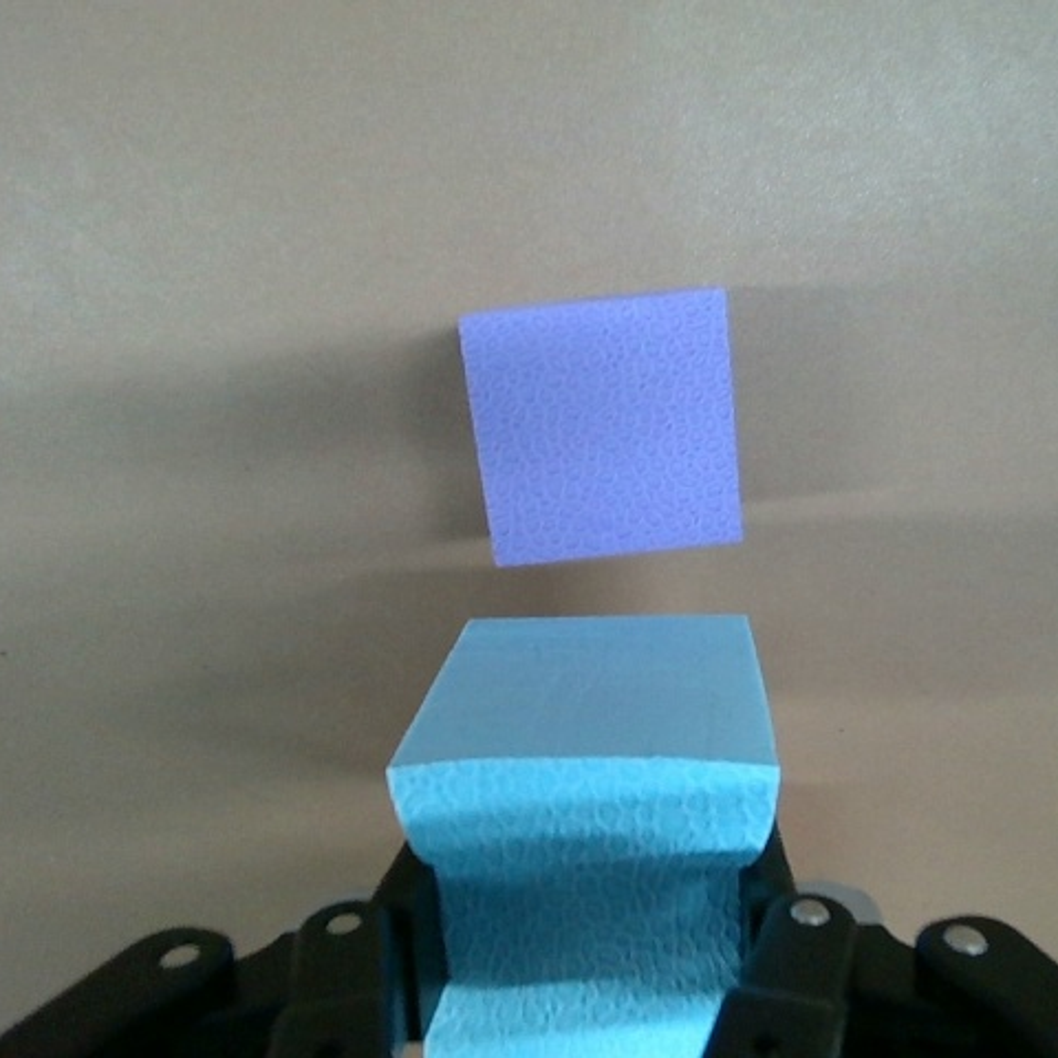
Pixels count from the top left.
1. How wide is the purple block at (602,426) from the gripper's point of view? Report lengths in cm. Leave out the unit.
5.8
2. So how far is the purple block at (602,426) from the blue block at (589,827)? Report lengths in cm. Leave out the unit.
9.2
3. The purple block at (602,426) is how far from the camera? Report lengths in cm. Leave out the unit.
18.8
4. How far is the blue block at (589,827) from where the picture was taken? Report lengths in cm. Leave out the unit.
12.4
